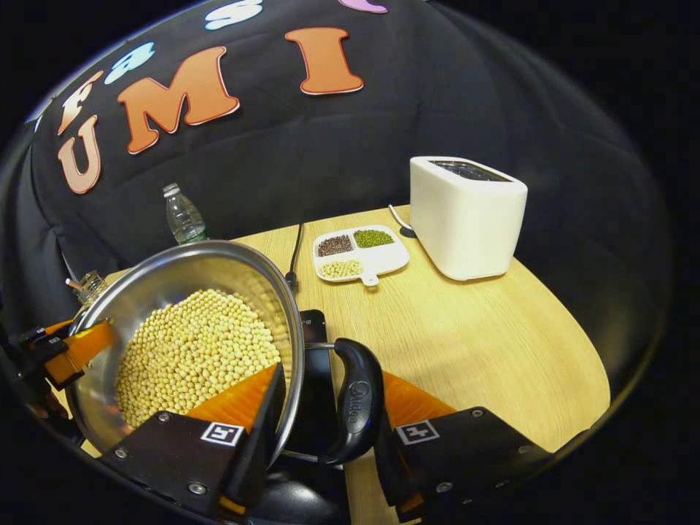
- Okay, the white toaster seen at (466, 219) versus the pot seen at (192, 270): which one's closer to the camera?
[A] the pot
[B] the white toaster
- [A] the pot
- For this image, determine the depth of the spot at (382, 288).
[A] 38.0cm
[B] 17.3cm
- [A] 38.0cm
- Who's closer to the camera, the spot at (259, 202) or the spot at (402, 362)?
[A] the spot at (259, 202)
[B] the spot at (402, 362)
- [B] the spot at (402, 362)
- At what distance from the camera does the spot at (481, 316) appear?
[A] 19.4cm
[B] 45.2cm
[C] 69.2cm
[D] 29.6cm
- [D] 29.6cm
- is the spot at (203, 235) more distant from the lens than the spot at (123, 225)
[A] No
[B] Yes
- [A] No
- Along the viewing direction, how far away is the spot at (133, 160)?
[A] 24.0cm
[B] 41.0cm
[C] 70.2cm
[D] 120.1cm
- [B] 41.0cm
